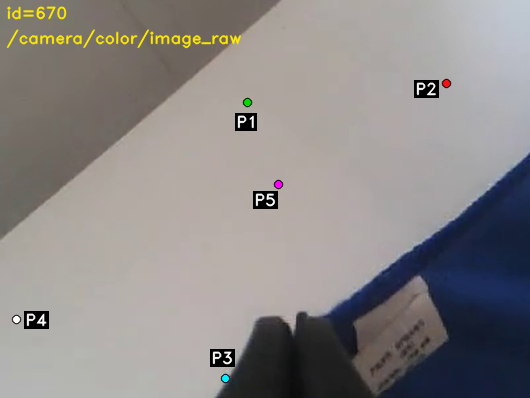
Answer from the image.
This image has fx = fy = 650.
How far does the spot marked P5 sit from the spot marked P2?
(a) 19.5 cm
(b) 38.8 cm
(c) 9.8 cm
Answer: (a) 19.5 cm
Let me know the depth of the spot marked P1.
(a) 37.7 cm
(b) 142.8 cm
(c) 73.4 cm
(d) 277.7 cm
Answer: (c) 73.4 cm
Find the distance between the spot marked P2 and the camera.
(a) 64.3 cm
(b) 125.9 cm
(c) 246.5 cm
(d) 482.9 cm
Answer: (a) 64.3 cm
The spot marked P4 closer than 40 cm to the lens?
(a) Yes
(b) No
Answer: (b) No
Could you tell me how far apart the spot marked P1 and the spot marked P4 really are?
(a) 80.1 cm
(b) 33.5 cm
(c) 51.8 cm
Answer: (b) 33.5 cm
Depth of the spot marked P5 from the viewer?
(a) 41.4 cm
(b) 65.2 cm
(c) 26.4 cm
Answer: (b) 65.2 cm
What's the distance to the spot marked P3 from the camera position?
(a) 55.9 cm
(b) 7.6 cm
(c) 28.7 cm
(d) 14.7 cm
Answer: (a) 55.9 cm
